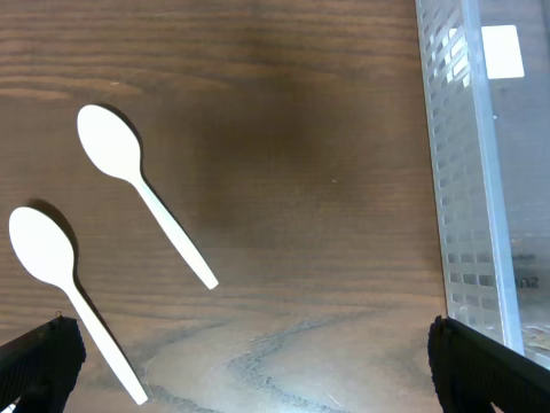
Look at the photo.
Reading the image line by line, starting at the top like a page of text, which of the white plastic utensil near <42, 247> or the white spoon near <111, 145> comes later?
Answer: the white plastic utensil
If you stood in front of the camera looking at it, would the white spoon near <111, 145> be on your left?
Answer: no
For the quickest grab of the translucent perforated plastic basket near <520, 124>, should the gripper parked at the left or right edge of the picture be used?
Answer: right
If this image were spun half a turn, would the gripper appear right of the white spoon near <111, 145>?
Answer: no
